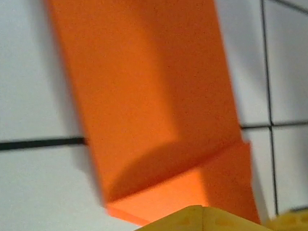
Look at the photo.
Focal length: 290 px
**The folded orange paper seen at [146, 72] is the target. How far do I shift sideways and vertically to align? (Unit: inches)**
Left 1.1 inches, then up 1.1 inches.

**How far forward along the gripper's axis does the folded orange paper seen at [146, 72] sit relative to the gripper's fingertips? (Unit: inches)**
2.8 inches.

